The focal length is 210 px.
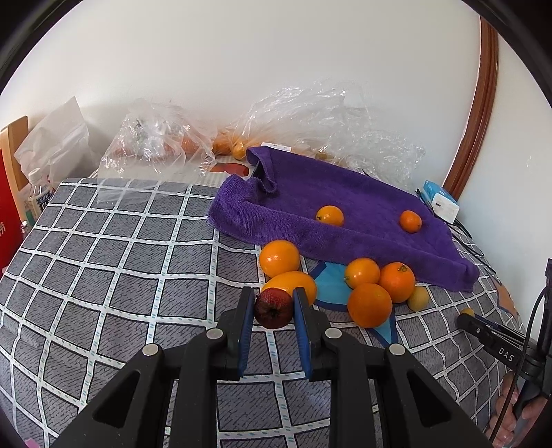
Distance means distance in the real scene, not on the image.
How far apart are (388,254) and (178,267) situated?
20.7 centimetres

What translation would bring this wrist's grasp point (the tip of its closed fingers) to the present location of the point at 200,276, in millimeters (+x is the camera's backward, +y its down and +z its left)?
(-28, -5, 57)

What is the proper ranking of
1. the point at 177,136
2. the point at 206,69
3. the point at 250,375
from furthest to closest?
the point at 206,69 → the point at 177,136 → the point at 250,375

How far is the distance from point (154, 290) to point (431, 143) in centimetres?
73.5

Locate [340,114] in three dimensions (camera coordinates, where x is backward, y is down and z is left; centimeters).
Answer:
(-39.1, -27.4, -14.8)

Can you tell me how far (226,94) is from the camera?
372 millimetres

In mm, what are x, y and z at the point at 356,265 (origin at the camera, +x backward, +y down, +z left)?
(-183, 24, -77)

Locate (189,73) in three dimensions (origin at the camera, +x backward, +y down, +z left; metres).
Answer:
(-0.327, -0.356, 0.180)

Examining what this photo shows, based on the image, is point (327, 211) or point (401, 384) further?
point (327, 211)

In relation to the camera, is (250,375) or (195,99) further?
(195,99)

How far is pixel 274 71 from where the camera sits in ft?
1.14

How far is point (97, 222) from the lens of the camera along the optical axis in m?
0.17

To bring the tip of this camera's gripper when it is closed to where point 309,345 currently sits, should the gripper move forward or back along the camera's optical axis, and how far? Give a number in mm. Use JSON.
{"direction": "back", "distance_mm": 59}

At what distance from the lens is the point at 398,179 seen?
1.453 feet

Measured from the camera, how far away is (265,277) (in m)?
0.18

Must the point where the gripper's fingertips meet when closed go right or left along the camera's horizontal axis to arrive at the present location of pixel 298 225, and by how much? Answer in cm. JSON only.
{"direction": "right", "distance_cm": 2.4}

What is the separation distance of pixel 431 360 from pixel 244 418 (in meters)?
0.17

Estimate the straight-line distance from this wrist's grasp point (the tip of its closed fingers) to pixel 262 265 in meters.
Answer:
0.05

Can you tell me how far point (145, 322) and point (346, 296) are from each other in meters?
0.17

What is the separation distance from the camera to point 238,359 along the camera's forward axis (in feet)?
0.22

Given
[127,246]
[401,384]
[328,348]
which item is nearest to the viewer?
[401,384]

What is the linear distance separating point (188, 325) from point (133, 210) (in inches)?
6.01

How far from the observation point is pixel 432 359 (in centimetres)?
13.5

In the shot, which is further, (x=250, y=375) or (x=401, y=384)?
(x=250, y=375)

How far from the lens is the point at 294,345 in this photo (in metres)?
0.14

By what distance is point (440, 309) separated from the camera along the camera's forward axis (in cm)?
18.8

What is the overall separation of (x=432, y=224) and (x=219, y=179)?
0.37m
